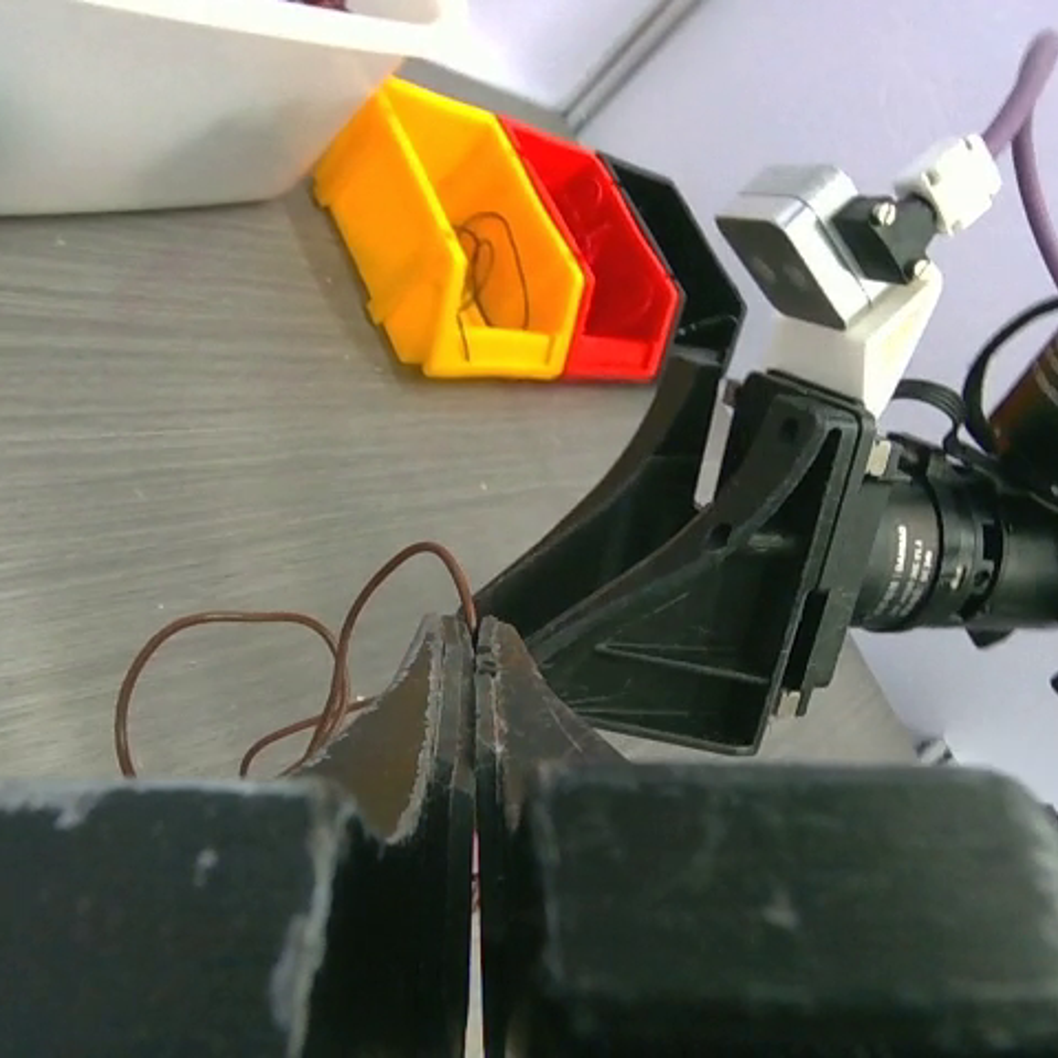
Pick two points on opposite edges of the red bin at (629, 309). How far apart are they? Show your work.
Actual size ≈ 18.5 cm
Edges: (576, 145), (633, 380)
Apparent size = √((633 − 576)² + (380 − 145)²) = 242 px
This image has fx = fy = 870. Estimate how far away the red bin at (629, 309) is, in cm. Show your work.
Depth = focal length × actual size ÷ apparent size = 870 × 18.5 ÷ 242 = 66.5 cm
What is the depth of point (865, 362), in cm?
23.2
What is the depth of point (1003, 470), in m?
0.263
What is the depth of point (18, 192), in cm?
35.6
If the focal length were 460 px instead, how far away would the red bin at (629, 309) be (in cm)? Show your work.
Depth = focal length × actual size ÷ apparent size = 460 × 18.5 ÷ 242 = 35.2 cm
